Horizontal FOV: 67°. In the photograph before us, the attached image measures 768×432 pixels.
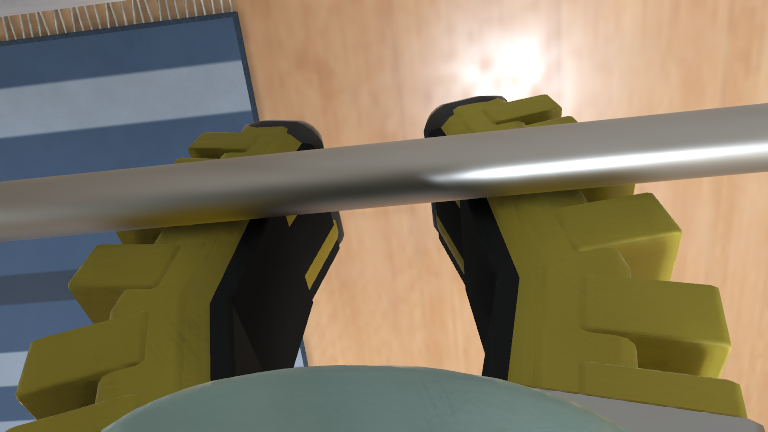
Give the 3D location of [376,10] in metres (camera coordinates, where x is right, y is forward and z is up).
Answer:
(-0.009, 0.675, 0.241)

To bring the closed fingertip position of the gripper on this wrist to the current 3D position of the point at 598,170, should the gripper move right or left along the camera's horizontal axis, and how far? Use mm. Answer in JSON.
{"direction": "right", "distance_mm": 31}

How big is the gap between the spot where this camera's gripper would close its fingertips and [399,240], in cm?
66.6

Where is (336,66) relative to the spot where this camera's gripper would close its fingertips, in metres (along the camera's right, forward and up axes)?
(-0.057, 0.583, 0.179)

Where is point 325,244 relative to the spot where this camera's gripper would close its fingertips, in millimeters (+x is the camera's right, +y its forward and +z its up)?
(-12, 3, -9)

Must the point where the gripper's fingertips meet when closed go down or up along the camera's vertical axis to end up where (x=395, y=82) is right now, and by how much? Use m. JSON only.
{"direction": "up", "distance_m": 0.160}

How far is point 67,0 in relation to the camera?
4.59 inches

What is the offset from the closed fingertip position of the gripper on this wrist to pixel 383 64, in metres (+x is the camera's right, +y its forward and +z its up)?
(0.000, 0.579, 0.181)

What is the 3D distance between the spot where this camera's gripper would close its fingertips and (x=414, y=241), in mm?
666

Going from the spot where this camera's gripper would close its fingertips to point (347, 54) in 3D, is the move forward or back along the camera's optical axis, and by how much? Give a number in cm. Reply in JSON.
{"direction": "forward", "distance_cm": 57.7}

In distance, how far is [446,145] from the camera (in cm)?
8.4

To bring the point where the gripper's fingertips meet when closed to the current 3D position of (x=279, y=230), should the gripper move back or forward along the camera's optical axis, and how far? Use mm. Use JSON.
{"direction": "back", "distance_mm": 18}

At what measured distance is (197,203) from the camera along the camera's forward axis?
87mm

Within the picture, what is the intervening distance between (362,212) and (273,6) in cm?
27.8

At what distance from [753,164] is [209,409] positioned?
0.08 m

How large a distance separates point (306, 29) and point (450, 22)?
0.17m

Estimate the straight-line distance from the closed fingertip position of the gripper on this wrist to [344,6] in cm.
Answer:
60.9

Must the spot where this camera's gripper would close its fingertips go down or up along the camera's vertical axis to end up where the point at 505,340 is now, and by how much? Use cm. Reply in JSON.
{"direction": "down", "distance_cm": 1.8}

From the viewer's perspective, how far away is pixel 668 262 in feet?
0.26

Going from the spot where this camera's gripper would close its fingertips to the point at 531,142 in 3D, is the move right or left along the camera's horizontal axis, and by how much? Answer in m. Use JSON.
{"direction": "right", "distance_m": 0.022}
